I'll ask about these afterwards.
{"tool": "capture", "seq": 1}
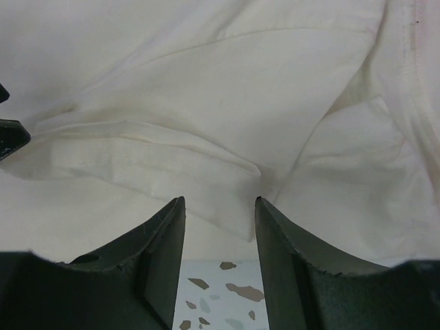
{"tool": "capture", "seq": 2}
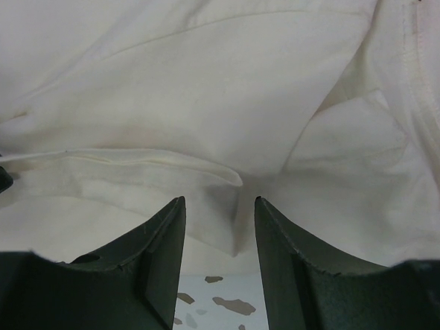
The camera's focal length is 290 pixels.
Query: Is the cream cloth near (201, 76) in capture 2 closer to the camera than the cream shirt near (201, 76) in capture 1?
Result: yes
